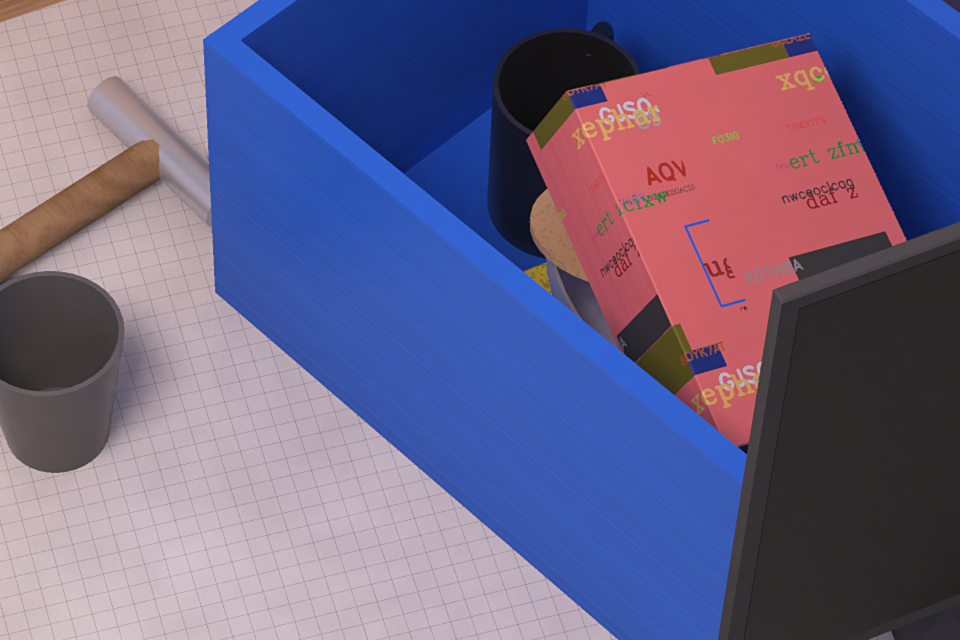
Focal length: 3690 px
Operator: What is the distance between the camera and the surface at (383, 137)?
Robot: About 2.09 m
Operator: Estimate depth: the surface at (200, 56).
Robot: About 2.19 m
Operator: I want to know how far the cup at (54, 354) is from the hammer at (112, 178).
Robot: About 0.13 m
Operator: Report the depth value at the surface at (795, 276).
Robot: About 1.89 m
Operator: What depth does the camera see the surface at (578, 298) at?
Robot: About 2.01 m
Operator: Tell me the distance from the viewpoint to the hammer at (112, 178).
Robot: About 2.10 m
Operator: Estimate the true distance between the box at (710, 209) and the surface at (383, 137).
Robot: About 0.28 m
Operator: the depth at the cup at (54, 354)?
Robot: About 2.02 m
